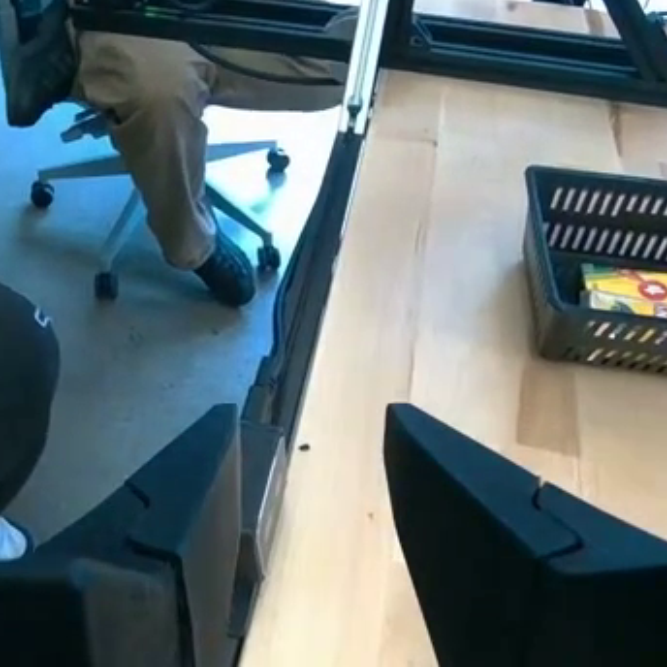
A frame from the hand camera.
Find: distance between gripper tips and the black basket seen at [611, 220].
Around 32.5cm, I'd say.

